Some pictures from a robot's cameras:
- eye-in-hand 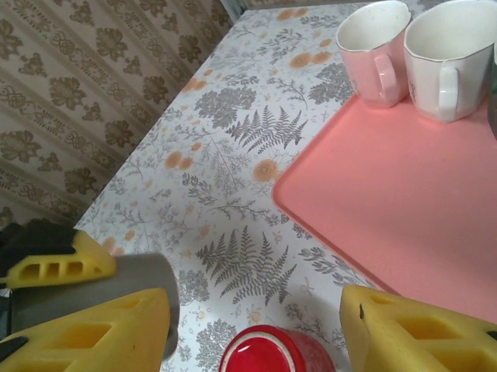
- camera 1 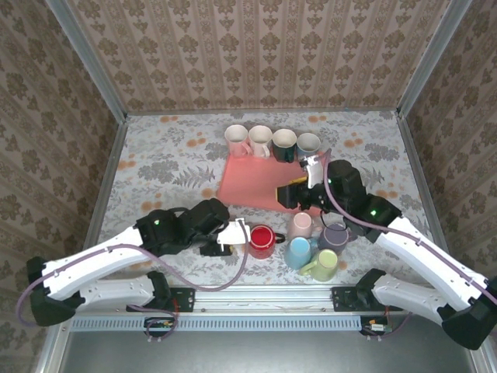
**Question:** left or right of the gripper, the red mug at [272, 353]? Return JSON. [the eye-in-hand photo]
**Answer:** {"value": "right"}

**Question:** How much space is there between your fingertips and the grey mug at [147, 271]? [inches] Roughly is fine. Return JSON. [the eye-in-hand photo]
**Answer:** {"value_in": 7}

